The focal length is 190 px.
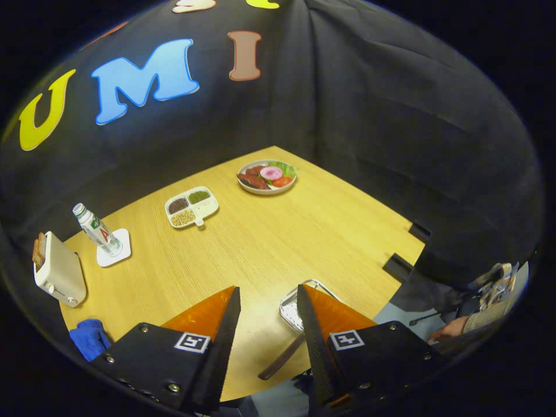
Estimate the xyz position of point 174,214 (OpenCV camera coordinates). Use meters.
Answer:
(-0.305, 0.016, 0.503)

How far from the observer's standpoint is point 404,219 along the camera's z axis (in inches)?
18.82

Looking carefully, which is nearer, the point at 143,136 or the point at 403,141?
the point at 143,136

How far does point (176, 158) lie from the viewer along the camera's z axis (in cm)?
60.7

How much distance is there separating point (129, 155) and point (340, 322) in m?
0.71

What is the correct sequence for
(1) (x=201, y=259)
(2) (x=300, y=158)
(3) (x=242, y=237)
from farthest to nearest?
(2) (x=300, y=158) → (3) (x=242, y=237) → (1) (x=201, y=259)

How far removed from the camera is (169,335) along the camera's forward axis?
0.185ft

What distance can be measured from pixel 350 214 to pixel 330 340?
48.0 cm

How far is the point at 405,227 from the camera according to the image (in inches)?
17.85

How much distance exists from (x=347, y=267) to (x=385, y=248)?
0.12 m

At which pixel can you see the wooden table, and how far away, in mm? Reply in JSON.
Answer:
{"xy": [266, 243], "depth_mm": 435}

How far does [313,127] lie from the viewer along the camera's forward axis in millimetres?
842

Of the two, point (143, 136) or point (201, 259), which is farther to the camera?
point (143, 136)

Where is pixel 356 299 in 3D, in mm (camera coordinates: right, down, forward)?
(154, 198, 306)

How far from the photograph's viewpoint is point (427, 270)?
2.902ft

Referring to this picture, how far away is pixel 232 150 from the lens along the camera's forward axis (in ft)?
2.48

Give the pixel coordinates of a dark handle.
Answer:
(281, 359)

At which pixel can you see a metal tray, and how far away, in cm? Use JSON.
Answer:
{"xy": [291, 310], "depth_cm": 28.7}

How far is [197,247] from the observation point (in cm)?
42.5

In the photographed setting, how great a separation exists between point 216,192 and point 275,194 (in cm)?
20.0
